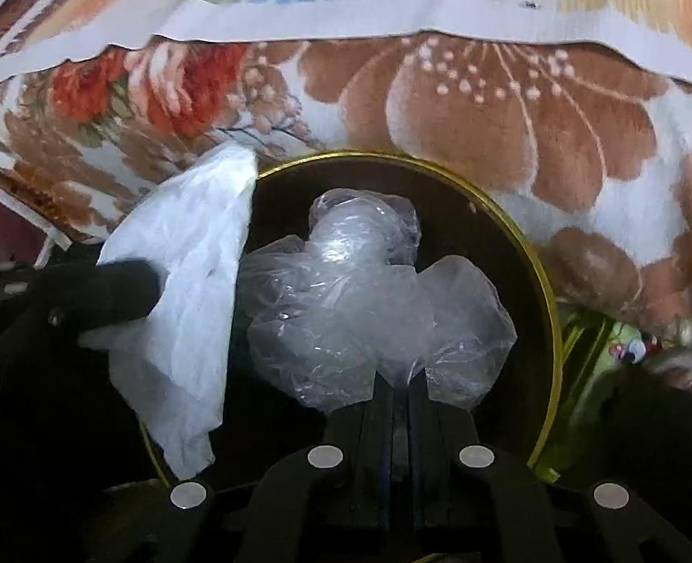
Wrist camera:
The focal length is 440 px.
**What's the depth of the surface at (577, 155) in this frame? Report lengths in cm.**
about 19.3 cm

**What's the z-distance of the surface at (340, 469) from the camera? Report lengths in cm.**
about 7.6 cm

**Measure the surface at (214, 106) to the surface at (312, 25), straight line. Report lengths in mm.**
about 84 mm

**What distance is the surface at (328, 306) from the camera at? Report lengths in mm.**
about 140 mm

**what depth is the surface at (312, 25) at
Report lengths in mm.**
about 241 mm

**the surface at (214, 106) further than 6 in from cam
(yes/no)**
yes

